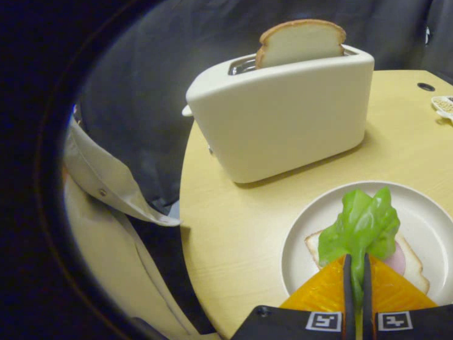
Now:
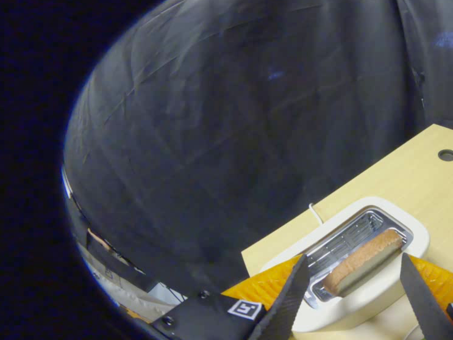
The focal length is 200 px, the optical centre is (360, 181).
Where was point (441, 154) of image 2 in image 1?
[420, 85]
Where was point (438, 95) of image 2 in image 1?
[439, 51]
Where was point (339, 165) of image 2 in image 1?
hidden
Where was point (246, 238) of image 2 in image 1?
hidden
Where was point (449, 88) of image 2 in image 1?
[452, 47]
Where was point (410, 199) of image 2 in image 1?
[374, 99]
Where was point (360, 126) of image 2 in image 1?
hidden
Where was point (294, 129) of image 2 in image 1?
hidden
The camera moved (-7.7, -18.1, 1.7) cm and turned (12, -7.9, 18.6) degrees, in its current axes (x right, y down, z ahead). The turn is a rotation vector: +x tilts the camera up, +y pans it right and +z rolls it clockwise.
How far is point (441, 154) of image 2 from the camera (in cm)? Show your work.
Match in image 1: (420, 85)
Lens distortion: too large to triangulate
Estimated depth ~ 54.2 cm
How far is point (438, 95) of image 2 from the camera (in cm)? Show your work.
Match in image 1: (439, 51)
Lens distortion: too large to triangulate
Estimated depth ~ 65.4 cm
